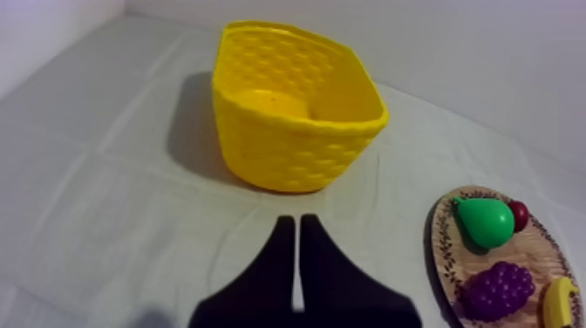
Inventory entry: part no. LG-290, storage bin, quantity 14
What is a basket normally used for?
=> Holding or carrying things
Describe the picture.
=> A dark two-fingered gripper points toward a yellow container on a pale cloth-like surface, with toy-like food items on a patterned round board to the right.
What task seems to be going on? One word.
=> Sorting
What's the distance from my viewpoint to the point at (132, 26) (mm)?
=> 655 mm.
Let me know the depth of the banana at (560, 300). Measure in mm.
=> 325 mm.
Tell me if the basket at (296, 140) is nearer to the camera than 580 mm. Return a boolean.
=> True
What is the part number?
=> The part number is LG-290.
